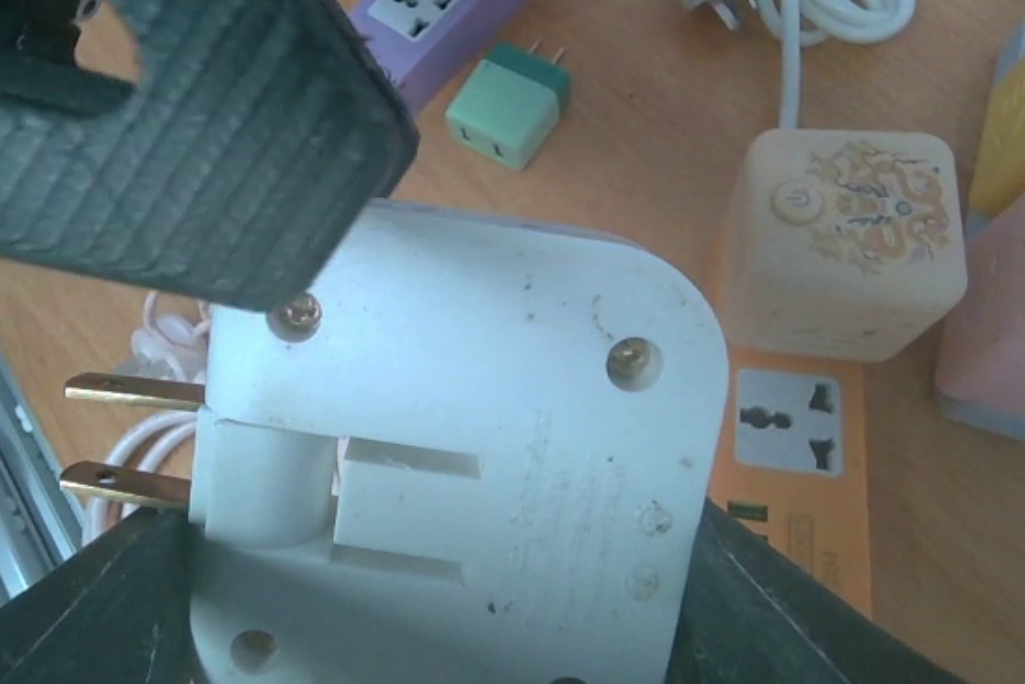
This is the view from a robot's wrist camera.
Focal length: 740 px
Question: The green plug is the target. Which way does the white socket block seen at (x=845, y=228) have to move in the image to reach it, right or left?
Answer: left

Question: When the white socket block seen at (x=845, y=228) is moved over to the green plug, does it end up farther from the camera or closer to it?
Answer: farther

Question: Quick check: is the green plug less than 10 cm wide? Yes or no?
Answer: yes

Question: Starting at the white socket block seen at (x=845, y=228) in the picture, would you move down or up to reach the green plug?
Answer: up

